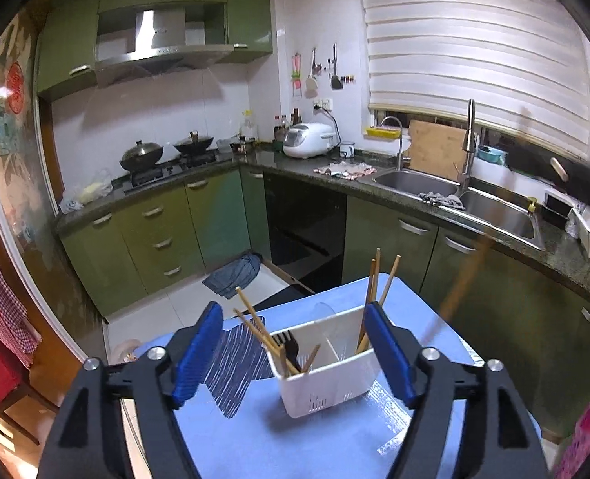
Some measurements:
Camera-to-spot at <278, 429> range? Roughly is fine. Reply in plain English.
That's 27 centimeters.
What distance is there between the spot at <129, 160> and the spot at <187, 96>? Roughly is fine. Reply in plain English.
My estimate is 78 centimeters.
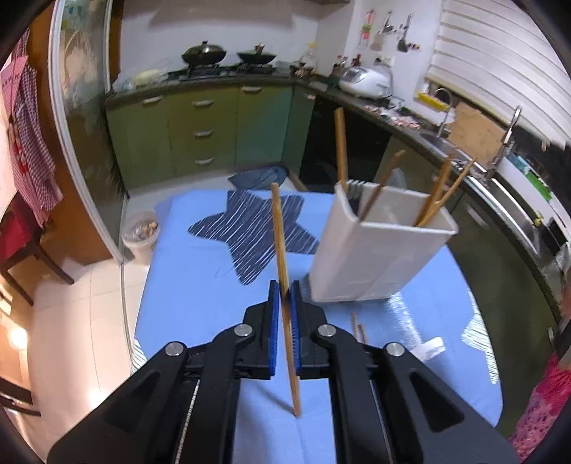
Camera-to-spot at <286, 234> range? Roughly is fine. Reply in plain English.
That's 37 centimeters.
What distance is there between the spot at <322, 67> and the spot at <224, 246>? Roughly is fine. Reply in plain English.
My estimate is 201 centimeters.
